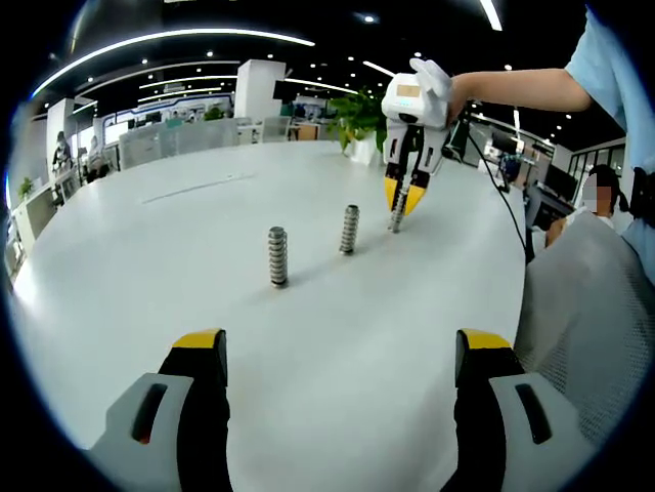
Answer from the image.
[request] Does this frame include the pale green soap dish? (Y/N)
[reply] N
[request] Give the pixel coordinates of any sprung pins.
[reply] <275, 256>
